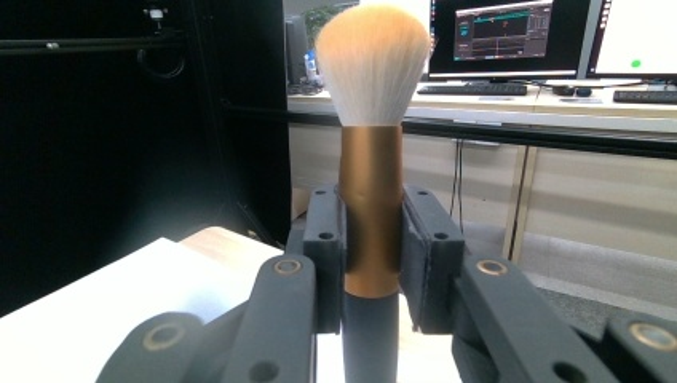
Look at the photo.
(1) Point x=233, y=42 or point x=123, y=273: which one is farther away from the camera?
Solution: Point x=233, y=42
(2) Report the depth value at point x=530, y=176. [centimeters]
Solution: 125 cm
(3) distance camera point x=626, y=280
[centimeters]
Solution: 127 cm
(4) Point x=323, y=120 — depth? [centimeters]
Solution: 120 cm
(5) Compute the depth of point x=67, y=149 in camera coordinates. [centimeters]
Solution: 116 cm
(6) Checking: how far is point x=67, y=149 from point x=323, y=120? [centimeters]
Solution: 87 cm
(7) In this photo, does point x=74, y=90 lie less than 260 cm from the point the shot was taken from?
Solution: Yes
